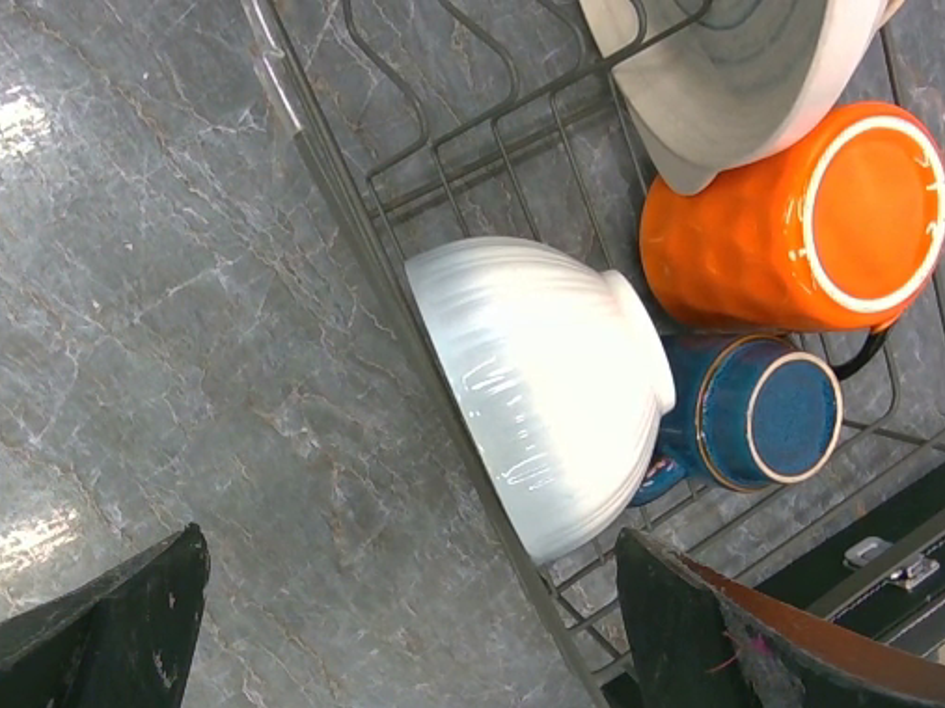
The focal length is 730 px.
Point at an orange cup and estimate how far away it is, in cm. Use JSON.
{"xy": [819, 237], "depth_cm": 25.9}
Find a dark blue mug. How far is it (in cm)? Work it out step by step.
Pixel: (752, 423)
Edge pixels: (733, 336), (737, 491)
Apparent span = sqrt((737 - 733)^2 + (491 - 336)^2) = 155 px
Actual span ≈ 6.1 cm
Distance = focal length * actual span / apparent span = 730 * 6.1 / 155 = 28.7 cm
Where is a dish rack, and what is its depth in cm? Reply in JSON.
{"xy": [474, 163], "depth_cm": 30.5}
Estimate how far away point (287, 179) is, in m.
0.295
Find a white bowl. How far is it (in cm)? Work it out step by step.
Pixel: (548, 349)
Edge pixels: (498, 238), (619, 510)
Apparent span = sqrt((619 - 498)^2 + (510 - 238)^2) = 298 px
Actual span ≈ 9.6 cm
Distance = focal length * actual span / apparent span = 730 * 9.6 / 298 = 23.5 cm
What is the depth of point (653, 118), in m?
0.303
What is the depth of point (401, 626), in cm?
34.8
